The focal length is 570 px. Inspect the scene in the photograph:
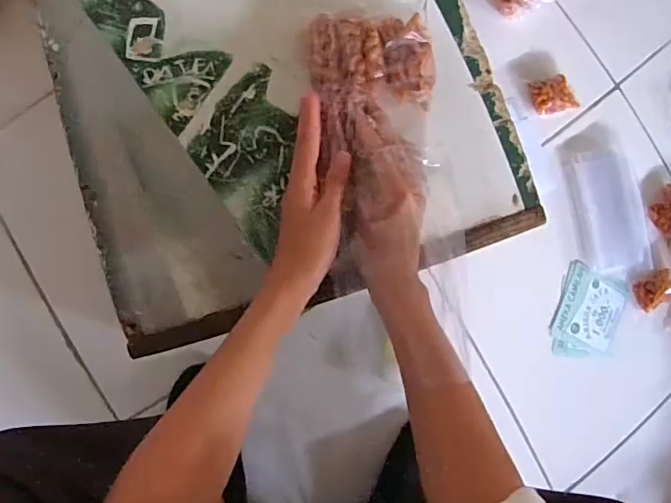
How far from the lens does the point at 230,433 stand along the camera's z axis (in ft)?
1.169

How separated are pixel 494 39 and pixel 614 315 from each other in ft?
1.288

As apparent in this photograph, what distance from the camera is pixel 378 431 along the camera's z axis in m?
0.662

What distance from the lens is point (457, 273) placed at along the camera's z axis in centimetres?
66.4

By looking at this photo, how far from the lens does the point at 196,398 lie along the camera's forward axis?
0.348 metres

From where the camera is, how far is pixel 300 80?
47.9 centimetres

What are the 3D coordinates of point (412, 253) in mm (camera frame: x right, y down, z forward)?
(59, 1, 432)

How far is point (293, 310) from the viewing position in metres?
0.398

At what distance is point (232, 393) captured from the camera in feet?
1.198

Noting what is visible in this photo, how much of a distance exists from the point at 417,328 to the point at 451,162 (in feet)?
0.507

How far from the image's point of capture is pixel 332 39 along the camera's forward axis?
17.45 inches

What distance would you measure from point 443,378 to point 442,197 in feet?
0.528

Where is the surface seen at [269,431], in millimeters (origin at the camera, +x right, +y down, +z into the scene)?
(-69, 204, 616)

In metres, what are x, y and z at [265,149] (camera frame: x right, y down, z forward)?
(-0.059, -0.088, 0.478)

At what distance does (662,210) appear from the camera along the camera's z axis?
69.6 cm

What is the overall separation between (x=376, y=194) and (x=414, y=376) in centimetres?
13.8
